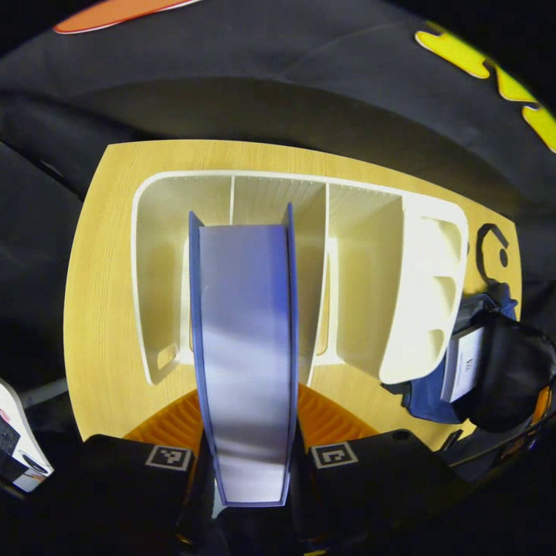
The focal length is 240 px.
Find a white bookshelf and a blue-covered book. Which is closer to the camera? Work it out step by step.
White bookshelf: pixel (424, 293), depth ≈ 21.1 cm
Blue-covered book: pixel (246, 347), depth ≈ 10.0 cm
Compare the depths: 10.0 < 21.1
Closer: blue-covered book
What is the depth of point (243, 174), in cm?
16.9
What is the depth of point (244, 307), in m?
0.101
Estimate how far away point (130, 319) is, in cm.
33.0
